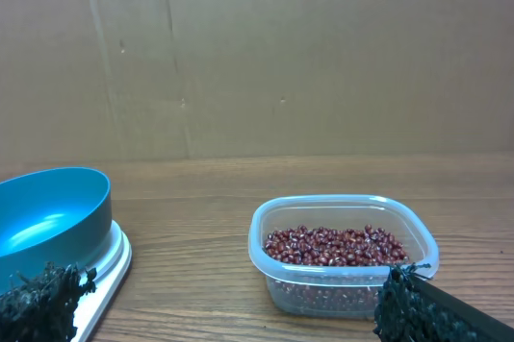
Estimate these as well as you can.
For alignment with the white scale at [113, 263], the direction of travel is left.
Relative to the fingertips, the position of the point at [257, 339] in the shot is lower.
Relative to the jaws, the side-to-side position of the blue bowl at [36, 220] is 246 millimetres to the left.
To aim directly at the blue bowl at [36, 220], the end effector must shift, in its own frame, down.
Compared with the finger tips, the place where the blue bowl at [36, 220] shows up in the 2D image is higher.
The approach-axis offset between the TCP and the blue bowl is 251 millimetres.
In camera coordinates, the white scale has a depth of 333 millimetres.
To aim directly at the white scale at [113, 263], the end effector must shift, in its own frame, down.
